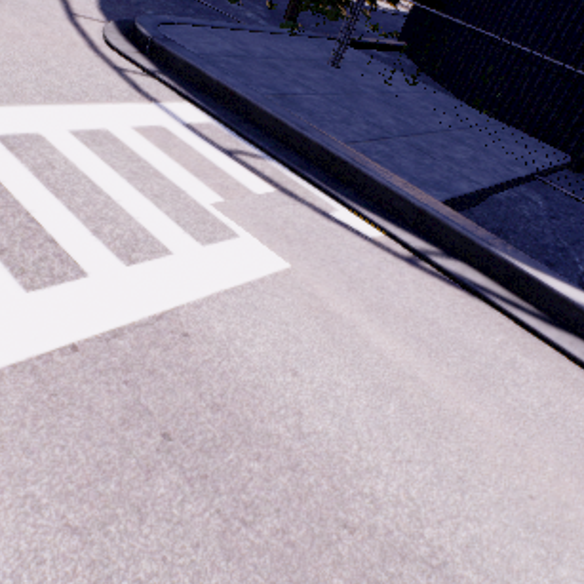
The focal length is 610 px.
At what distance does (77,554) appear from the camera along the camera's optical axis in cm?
239

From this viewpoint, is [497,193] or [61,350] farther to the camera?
[497,193]

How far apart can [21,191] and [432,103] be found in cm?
744

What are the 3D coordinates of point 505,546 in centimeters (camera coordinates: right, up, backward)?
(101, -121, -327)

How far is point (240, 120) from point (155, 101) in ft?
3.22

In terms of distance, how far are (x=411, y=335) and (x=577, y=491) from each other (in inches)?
51.7

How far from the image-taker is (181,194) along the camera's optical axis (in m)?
4.94

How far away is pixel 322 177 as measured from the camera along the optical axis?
6131 millimetres

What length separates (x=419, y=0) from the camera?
493 inches

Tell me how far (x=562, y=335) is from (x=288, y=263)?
2.29m

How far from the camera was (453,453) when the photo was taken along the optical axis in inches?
144

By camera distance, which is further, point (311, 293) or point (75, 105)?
point (75, 105)

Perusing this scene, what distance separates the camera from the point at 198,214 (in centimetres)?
479

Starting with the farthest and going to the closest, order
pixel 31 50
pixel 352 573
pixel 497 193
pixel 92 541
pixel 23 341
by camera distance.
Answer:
1. pixel 497 193
2. pixel 31 50
3. pixel 23 341
4. pixel 352 573
5. pixel 92 541

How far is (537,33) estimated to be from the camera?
400 inches

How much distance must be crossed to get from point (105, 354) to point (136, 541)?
1.04 meters

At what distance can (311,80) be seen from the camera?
27.6 ft

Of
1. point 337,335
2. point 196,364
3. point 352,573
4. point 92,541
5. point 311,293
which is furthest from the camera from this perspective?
point 311,293

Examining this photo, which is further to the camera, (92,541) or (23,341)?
(23,341)

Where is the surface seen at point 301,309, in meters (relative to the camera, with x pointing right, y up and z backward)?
(0.05, -0.09, -4.25)

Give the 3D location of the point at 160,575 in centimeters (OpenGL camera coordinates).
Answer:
(-52, -107, -246)

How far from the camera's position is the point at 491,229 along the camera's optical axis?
22.9 feet

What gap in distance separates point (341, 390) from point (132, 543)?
5.20ft
